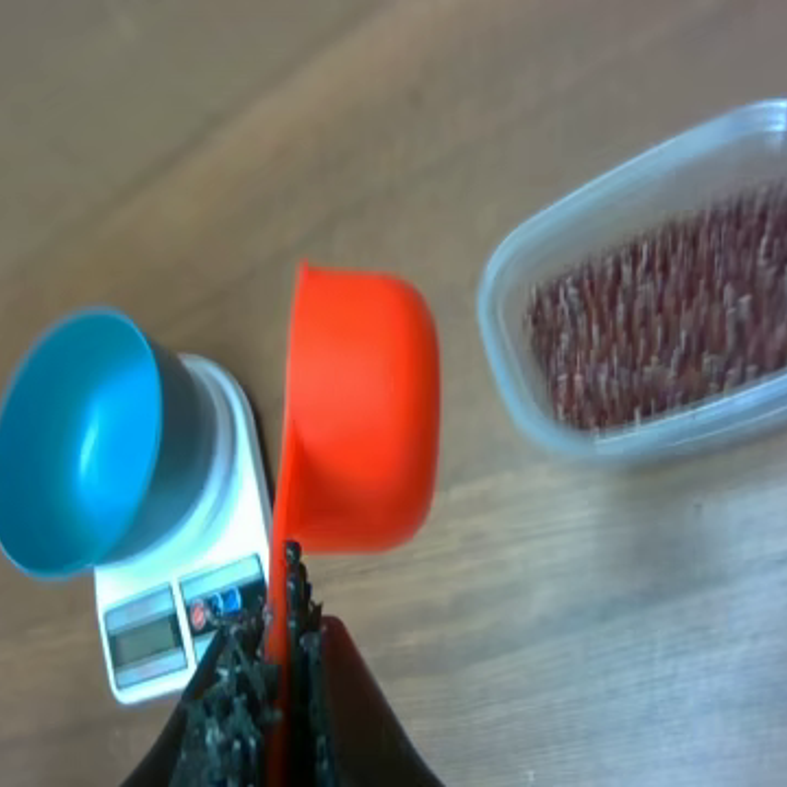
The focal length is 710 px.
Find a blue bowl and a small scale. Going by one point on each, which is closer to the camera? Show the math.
Blue bowl: pixel (101, 427), depth ≈ 50.7 cm
Small scale: pixel (189, 580), depth ≈ 45.1 cm
Depths: 45.1 < 50.7
Closer to the camera: small scale
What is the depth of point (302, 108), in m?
0.54
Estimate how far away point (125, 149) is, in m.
0.62
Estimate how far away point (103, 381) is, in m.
0.50
